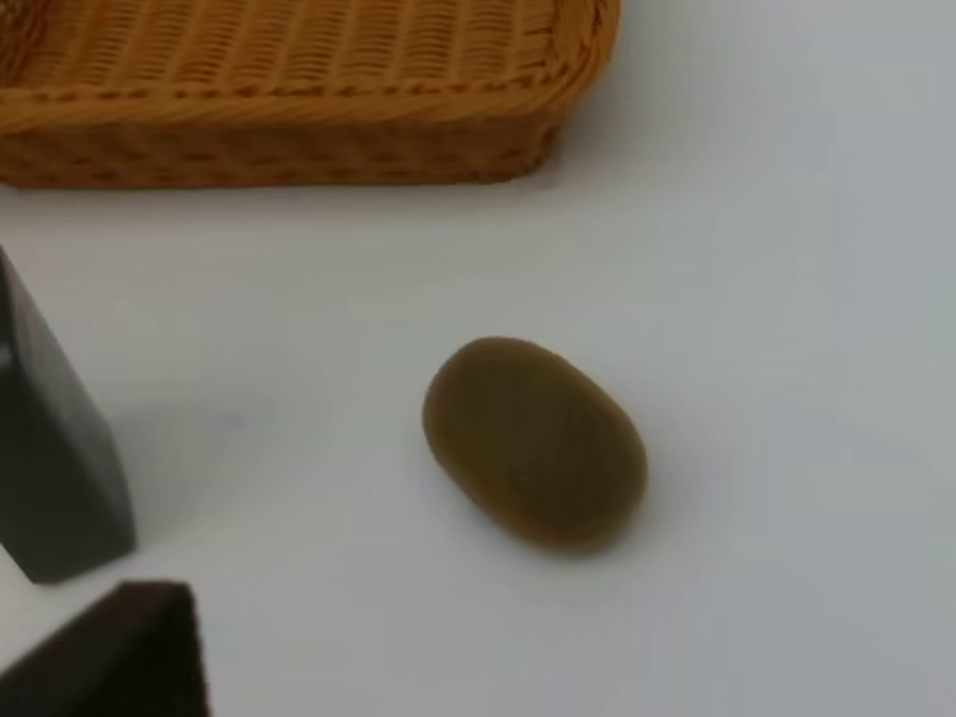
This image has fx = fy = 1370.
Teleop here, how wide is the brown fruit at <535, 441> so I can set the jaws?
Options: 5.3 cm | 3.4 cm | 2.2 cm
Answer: 5.3 cm
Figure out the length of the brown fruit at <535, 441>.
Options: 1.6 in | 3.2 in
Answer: 3.2 in
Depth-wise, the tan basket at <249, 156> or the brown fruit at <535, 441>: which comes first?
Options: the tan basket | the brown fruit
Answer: the brown fruit
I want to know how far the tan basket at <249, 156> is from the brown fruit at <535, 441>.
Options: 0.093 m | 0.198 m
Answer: 0.198 m
